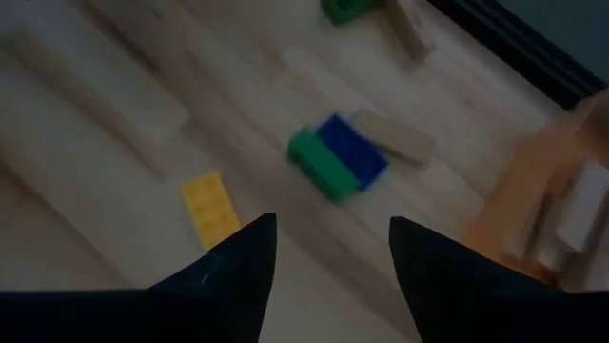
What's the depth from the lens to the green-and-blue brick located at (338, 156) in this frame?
9.8 in
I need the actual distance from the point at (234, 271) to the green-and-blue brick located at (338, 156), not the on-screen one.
7.5 in
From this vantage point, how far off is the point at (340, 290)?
10.1 in
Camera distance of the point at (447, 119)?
11.6 in
